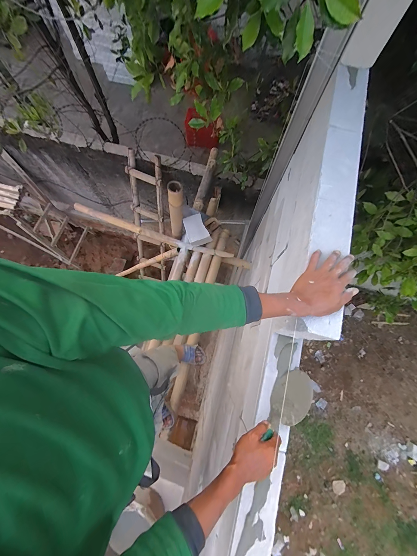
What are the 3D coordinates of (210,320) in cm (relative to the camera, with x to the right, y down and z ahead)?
(0.3, 7.4, 39.0)

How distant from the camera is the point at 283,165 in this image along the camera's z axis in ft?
3.939

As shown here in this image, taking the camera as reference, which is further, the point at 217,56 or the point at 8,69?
the point at 8,69

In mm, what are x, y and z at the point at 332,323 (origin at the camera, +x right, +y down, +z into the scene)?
(275, 102, 496)

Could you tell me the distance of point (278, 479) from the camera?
586 mm

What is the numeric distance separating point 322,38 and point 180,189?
2.642 ft

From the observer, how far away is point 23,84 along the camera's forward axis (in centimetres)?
164.3

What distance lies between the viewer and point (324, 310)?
1.524ft

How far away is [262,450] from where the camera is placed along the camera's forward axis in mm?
489

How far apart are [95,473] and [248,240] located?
1881mm

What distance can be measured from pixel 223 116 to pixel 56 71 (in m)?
1.505

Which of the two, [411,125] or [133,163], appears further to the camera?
[133,163]

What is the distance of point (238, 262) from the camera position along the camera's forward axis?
170.7 centimetres

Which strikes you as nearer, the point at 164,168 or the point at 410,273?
the point at 410,273

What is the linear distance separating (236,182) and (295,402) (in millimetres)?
1876

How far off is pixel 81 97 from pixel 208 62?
1924mm

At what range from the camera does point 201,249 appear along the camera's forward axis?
1641mm

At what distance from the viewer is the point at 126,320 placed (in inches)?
10.46

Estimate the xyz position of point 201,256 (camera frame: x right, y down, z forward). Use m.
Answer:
(-0.050, -0.157, 1.643)

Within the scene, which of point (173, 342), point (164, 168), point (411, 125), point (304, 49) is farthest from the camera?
point (164, 168)

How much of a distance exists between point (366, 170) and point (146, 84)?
1.213 metres

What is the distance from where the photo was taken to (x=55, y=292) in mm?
212

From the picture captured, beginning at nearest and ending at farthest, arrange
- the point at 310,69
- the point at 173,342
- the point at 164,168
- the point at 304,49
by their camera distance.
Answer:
the point at 304,49 → the point at 310,69 → the point at 173,342 → the point at 164,168
